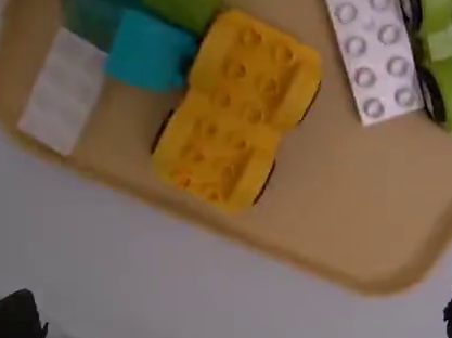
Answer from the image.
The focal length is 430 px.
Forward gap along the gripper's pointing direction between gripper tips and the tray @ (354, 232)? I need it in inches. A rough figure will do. 5 inches.
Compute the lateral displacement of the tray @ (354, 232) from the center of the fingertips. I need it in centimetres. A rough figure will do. Right by 6 centimetres.
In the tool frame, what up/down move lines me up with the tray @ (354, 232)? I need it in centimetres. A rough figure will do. Down by 8 centimetres.
